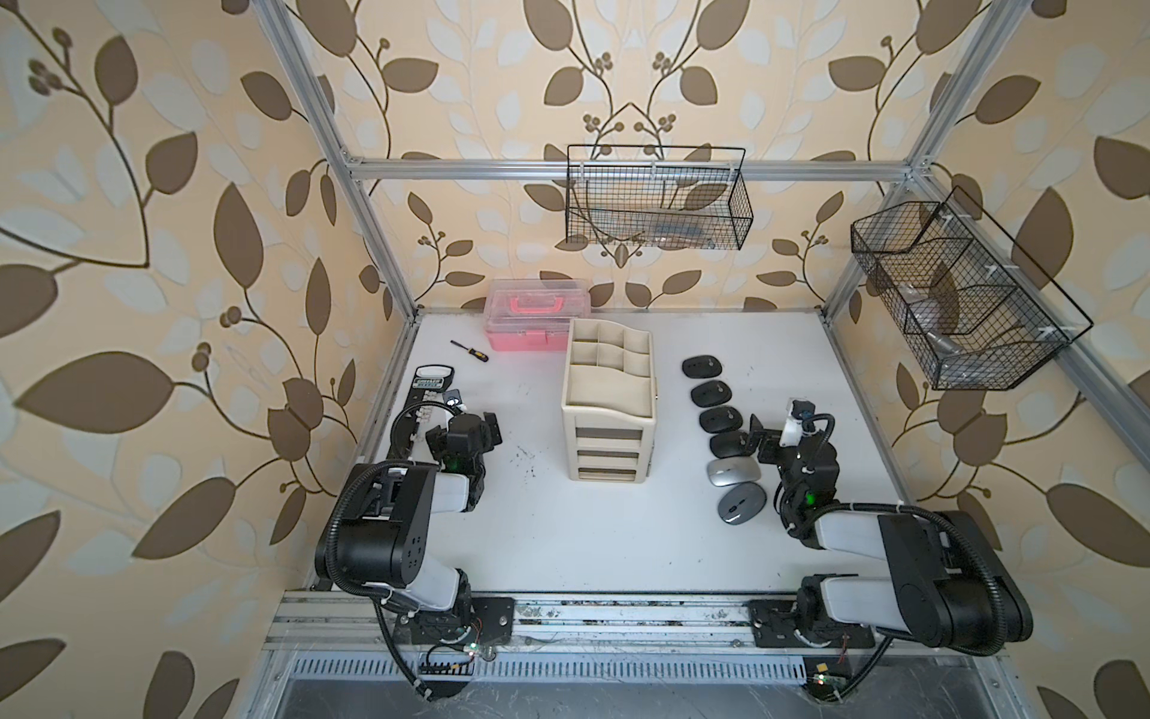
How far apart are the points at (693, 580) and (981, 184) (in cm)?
88.3
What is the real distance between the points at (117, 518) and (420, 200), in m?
0.760
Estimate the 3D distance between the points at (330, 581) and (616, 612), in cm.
48.8
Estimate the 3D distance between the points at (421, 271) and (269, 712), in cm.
91.5
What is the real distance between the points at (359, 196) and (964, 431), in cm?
132.8
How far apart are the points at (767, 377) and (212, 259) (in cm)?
110.1
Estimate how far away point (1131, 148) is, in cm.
56.8
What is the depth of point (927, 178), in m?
0.901
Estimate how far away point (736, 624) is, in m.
0.754
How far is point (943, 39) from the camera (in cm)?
77.9
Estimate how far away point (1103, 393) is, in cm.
56.2
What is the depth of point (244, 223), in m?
0.706
